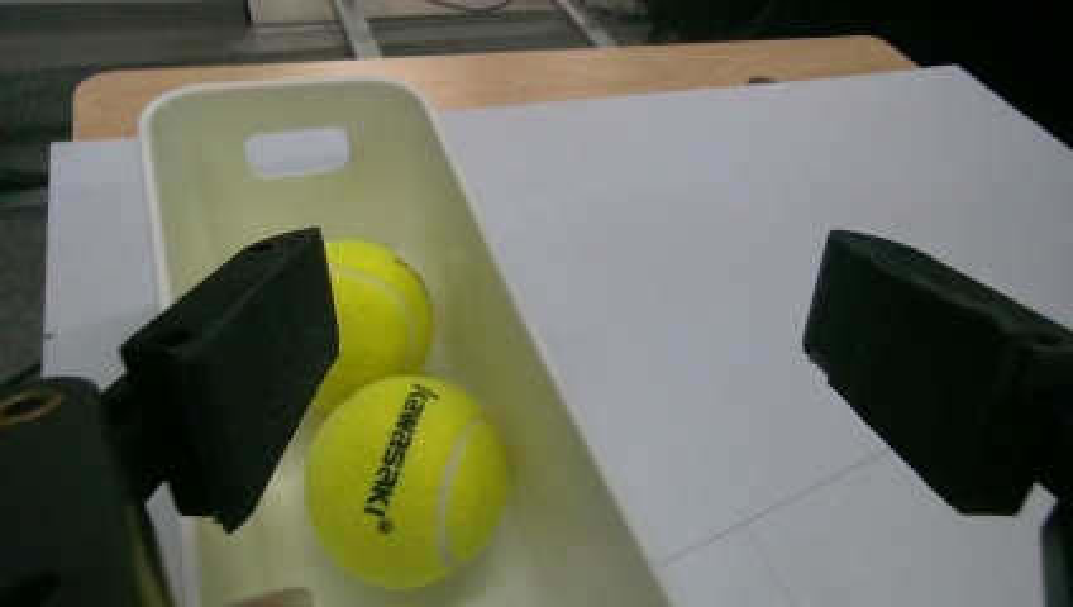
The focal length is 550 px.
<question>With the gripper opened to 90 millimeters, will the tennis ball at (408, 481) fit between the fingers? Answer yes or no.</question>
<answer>yes</answer>
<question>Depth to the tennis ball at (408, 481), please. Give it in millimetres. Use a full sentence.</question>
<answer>The tennis ball at (408, 481) is at a depth of 164 millimeters.</answer>
